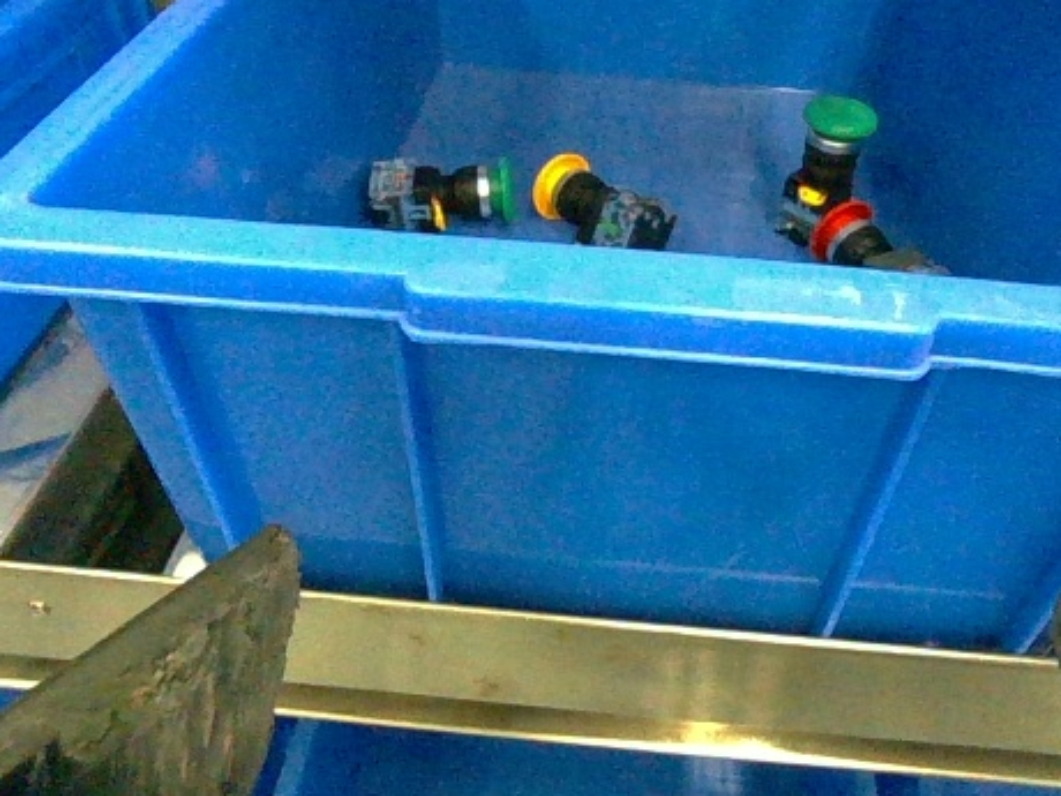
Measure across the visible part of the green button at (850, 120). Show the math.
True size: about 4.0 cm
Endpoints: (805, 113), (877, 125)
Size in pixels = sqrt((877 - 805)^2 + (125 - 113)^2) = 73 px
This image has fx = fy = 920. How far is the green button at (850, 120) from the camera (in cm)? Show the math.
Distance = focal length * true size / size in pixels = 920 * 4.0 / 73 = 50.4 cm
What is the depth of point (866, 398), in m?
0.228
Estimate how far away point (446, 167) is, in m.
0.564
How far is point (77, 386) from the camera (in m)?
0.376
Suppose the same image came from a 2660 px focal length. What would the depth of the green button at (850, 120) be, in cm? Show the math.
Distance = focal length * true size / size in pixels = 2660 * 4.0 / 73 = 145.8 cm
